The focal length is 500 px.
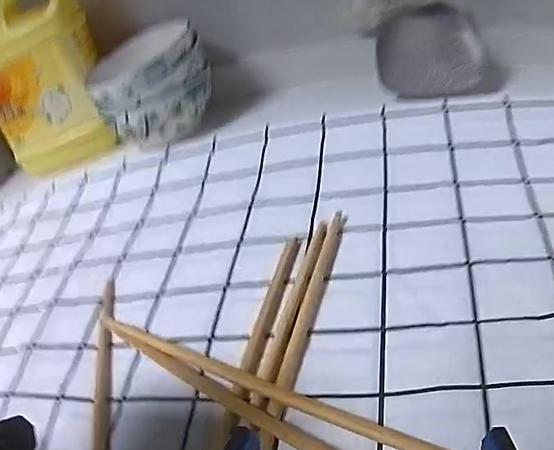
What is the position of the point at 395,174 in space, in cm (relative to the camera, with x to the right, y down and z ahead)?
(8.0, -3.6, 34.0)

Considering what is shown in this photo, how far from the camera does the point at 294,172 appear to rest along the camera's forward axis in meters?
0.373

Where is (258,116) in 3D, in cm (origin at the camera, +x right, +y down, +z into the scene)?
(-2.1, -10.7, 48.8)

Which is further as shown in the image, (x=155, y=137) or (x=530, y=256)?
(x=155, y=137)

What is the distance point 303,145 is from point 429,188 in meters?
0.111

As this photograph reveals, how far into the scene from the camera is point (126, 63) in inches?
19.01

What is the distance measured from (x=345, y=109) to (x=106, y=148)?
10.36 inches

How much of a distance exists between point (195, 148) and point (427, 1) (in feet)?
0.772

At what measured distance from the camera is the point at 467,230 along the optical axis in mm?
281

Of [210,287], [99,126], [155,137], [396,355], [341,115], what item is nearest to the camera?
[396,355]

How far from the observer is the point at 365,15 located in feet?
1.507

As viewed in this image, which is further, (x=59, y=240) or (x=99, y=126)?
(x=99, y=126)

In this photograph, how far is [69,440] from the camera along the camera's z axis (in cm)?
24.4

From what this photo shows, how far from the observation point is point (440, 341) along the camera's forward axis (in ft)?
0.747

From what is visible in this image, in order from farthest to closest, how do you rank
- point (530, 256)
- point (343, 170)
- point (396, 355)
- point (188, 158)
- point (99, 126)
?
point (99, 126) > point (188, 158) > point (343, 170) > point (530, 256) > point (396, 355)

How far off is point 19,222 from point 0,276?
7.9 centimetres

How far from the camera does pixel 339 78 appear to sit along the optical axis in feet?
1.681

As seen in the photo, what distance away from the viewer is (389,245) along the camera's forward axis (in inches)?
11.40

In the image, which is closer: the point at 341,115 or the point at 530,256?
the point at 530,256

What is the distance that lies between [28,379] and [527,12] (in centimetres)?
53.9

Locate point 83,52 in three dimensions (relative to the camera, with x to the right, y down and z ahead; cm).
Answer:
(-20.3, -18.3, 47.2)

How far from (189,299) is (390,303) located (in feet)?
0.403

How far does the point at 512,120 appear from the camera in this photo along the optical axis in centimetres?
34.0
